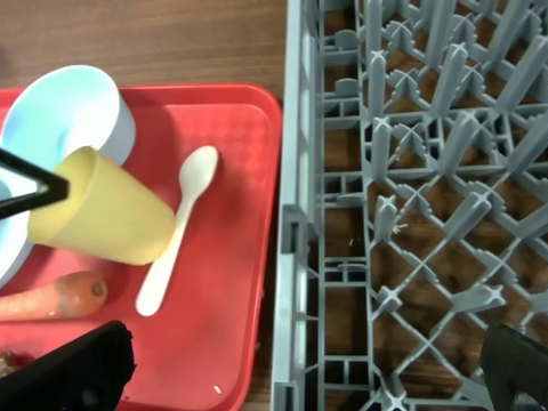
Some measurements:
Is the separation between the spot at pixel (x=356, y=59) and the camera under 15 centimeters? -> no
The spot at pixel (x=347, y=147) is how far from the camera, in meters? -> 0.33 meters
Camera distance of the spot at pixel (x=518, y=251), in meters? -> 0.27 meters
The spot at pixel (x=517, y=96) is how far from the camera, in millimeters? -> 267 millimeters
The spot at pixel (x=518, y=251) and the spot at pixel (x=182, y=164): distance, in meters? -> 0.30 meters
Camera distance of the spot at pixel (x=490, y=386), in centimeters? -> 9 centimeters
